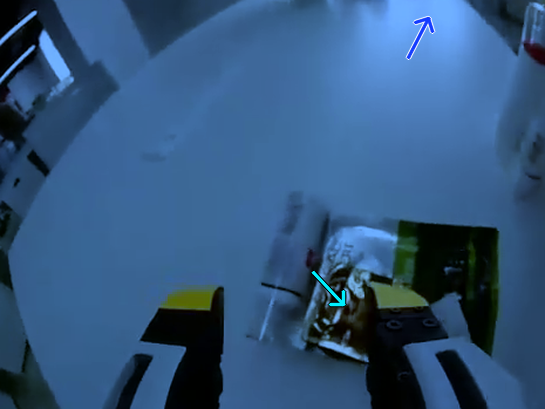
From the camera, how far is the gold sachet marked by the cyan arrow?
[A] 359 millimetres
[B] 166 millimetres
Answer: [B] 166 millimetres
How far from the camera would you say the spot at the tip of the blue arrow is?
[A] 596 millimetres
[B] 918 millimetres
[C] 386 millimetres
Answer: [C] 386 millimetres
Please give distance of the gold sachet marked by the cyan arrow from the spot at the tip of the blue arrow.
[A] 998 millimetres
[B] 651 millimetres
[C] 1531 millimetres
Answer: [B] 651 millimetres
